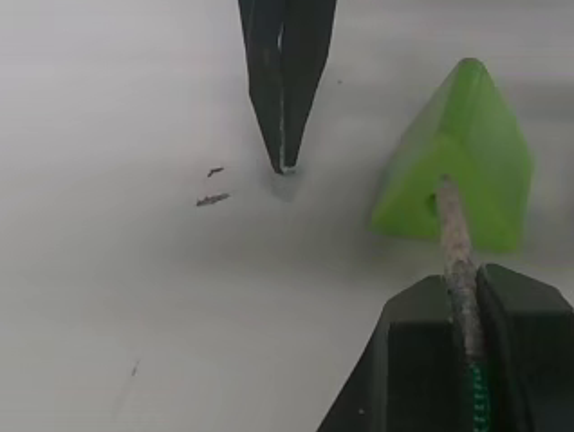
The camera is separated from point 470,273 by 0.096 m.
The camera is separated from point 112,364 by 0.135 m.
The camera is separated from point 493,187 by 0.135 m.
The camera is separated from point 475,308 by 0.088 m.
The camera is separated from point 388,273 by 0.143 m.
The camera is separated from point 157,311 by 0.143 m.
